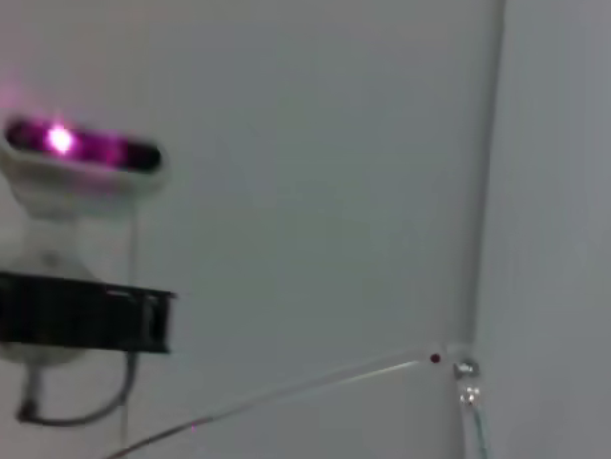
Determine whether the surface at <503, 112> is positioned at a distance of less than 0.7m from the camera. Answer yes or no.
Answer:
no
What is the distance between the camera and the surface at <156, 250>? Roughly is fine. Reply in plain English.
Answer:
The depth is 0.80m.
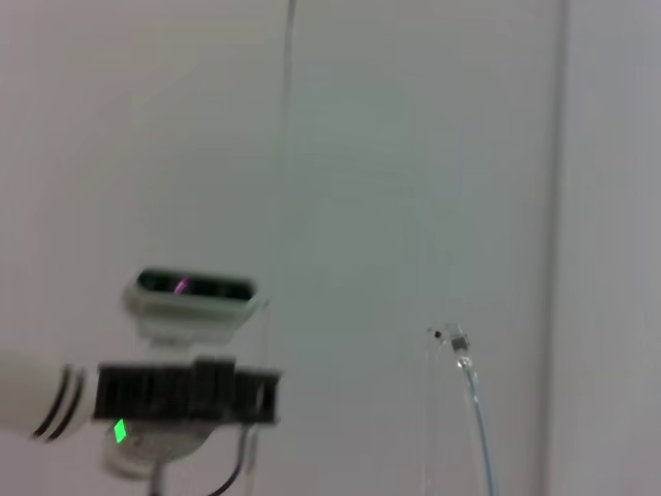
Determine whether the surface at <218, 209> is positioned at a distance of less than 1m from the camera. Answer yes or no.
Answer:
yes
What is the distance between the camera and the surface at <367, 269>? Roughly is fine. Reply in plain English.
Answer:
The depth is 0.80m.
